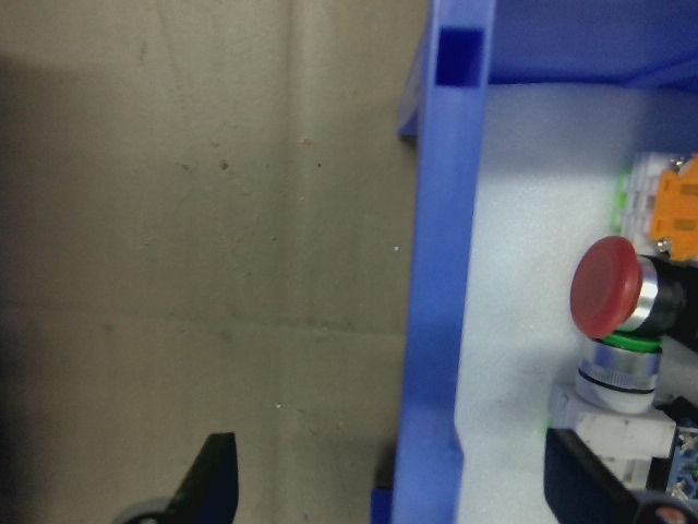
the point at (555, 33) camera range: 0.140 meters
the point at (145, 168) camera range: 0.237 meters
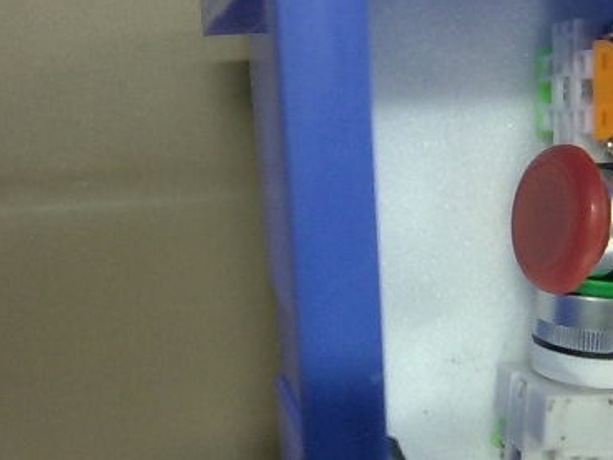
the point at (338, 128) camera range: 0.087 meters
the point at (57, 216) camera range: 0.259 meters
